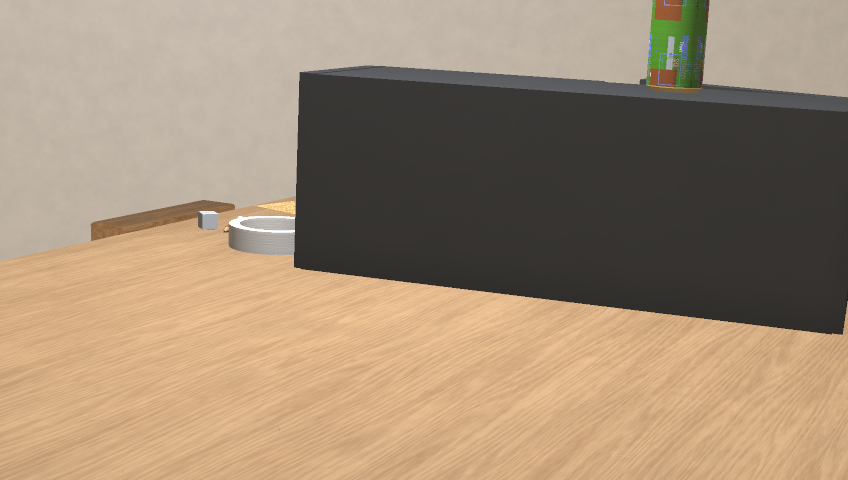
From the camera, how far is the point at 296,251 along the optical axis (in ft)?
4.267

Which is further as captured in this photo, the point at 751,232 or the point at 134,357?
the point at 751,232

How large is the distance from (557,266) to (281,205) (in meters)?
0.550

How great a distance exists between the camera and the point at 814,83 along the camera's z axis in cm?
456.4

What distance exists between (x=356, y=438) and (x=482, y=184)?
1.476ft

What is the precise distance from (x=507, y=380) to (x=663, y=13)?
45.0 cm

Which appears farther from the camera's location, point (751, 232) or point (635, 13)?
point (635, 13)

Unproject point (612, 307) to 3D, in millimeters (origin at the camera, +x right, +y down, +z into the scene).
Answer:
(172, 62, 1200)

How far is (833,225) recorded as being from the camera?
1124 millimetres

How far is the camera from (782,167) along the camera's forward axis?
44.49 inches

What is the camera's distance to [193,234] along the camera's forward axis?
1.449 m

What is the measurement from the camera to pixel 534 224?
3.975 feet

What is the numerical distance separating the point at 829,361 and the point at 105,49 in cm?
342.3

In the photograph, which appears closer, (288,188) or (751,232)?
(751,232)

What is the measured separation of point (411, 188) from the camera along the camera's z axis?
4.088ft

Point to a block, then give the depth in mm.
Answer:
[207,220], 1479 mm

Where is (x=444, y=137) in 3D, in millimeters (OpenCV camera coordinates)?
(19, -96, 1227)

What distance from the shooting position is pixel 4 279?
1.195 metres
